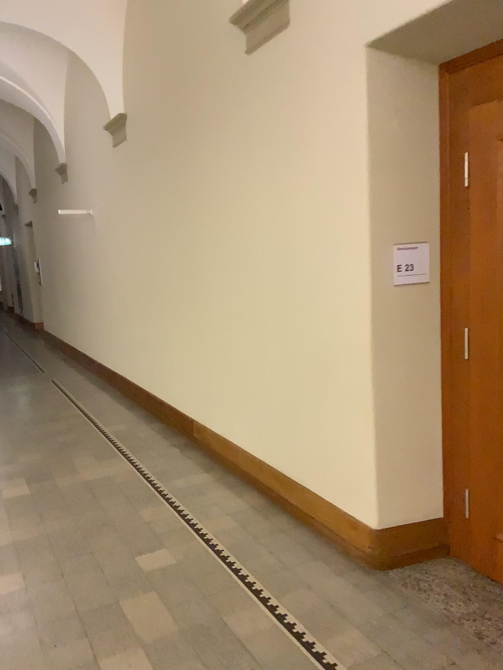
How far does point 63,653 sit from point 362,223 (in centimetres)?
247

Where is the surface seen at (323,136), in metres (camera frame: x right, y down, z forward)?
(0.39, -1.08, 3.21)

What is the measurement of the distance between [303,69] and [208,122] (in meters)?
1.36

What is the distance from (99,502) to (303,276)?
2.18 meters

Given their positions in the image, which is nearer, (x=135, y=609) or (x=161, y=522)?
(x=135, y=609)

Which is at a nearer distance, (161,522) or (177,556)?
(177,556)

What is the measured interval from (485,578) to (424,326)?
1.32 m

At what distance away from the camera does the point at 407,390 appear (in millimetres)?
3178

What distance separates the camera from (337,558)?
3.32m

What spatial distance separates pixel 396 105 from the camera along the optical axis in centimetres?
296

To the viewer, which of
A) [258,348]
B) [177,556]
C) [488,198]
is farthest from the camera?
[258,348]

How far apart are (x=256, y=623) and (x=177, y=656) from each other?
16.0 inches

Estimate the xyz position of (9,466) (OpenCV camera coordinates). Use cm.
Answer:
(-200, 109, 490)

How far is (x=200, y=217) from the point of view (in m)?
4.80

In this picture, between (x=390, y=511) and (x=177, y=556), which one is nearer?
(x=390, y=511)

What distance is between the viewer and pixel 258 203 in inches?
156

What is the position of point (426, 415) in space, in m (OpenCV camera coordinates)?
(0.96, 0.45, 3.26)

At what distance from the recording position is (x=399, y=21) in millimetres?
2579

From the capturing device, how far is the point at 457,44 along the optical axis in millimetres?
2727

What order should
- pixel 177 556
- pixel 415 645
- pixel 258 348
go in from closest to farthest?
1. pixel 415 645
2. pixel 177 556
3. pixel 258 348

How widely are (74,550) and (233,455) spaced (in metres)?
1.49

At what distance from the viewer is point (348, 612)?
285cm

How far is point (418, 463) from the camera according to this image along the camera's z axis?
10.7 feet
